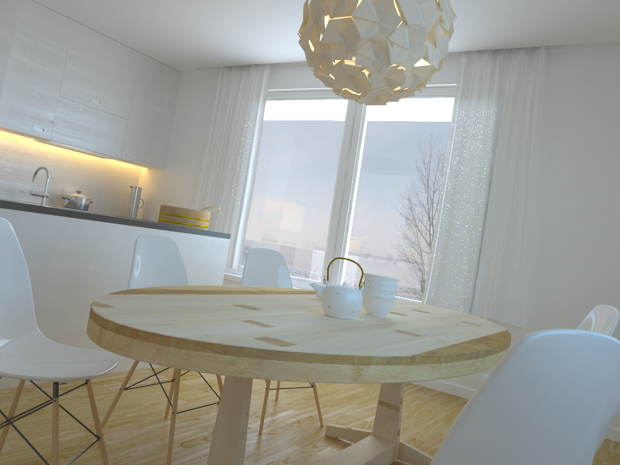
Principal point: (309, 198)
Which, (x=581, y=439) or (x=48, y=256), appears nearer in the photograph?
(x=581, y=439)

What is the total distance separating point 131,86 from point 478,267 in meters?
3.93

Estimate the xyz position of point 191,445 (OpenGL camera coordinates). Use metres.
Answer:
(-0.53, -1.10, -2.40)

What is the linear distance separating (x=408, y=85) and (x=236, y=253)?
346 centimetres

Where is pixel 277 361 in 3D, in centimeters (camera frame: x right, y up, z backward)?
(-7, -36, -119)

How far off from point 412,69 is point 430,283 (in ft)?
8.10

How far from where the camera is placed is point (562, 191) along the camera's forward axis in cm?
391

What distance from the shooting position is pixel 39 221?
9.30 feet

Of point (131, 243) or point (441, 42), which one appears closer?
point (441, 42)

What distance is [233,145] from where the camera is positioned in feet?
18.1

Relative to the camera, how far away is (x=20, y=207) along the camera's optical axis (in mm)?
2738

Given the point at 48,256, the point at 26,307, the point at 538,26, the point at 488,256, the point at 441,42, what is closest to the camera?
the point at 26,307

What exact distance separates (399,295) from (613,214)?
1728 mm

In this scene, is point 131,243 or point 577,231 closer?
point 131,243

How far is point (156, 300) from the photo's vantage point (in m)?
1.65

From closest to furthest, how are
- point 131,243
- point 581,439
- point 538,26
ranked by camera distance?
point 581,439 → point 131,243 → point 538,26

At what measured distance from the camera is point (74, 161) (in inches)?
221

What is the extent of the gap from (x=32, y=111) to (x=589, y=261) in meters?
4.71

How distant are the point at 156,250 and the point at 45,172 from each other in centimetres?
336

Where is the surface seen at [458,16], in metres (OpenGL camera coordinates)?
(1.04, 1.28, -3.77)

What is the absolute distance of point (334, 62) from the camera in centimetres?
210

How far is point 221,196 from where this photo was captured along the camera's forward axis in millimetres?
5447

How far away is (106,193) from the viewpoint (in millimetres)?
5965
